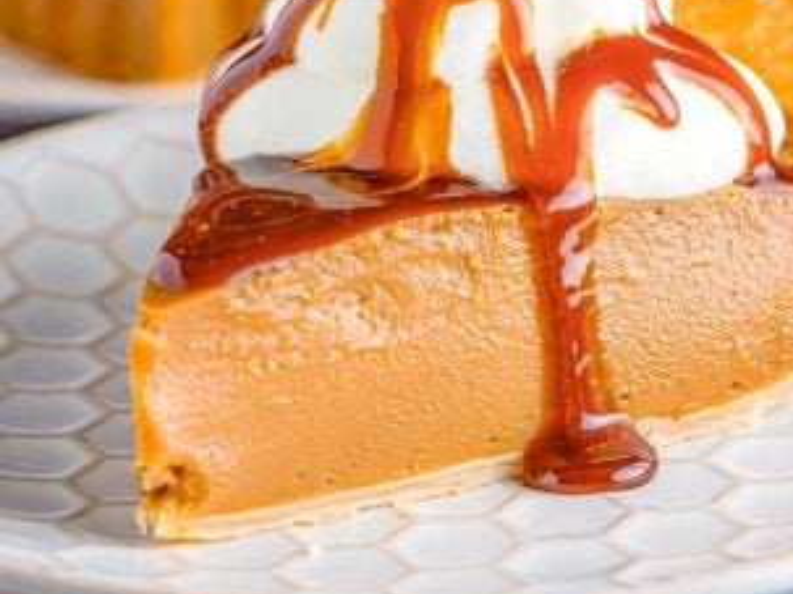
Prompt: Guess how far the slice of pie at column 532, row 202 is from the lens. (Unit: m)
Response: 0.493 m.

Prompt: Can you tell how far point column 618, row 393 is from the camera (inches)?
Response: 20.0 in.

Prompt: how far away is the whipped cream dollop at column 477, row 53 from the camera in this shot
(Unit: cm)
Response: 49.2 cm.

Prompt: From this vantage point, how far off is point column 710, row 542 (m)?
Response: 0.473 m.

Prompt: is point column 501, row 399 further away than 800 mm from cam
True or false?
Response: False.

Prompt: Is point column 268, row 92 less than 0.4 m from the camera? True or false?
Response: False.

